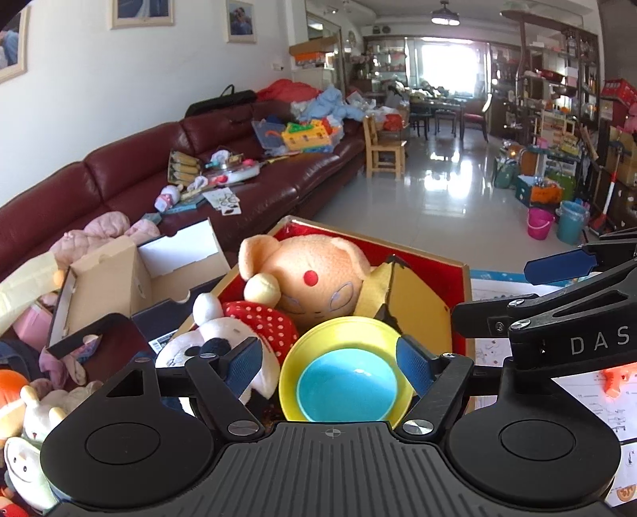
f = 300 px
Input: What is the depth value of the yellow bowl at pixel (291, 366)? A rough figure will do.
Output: approx. 21 cm
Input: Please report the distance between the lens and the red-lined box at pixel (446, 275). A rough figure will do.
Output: approx. 38 cm
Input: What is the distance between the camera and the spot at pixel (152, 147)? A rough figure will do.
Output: approx. 134 cm
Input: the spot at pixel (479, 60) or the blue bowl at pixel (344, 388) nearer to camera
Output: the blue bowl at pixel (344, 388)
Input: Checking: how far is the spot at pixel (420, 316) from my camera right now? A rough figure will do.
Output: approx. 27 cm
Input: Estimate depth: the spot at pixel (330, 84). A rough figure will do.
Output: approx. 286 cm
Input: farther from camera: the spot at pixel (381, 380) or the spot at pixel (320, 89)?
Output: the spot at pixel (320, 89)
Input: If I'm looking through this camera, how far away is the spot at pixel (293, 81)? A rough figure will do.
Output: approx. 278 cm
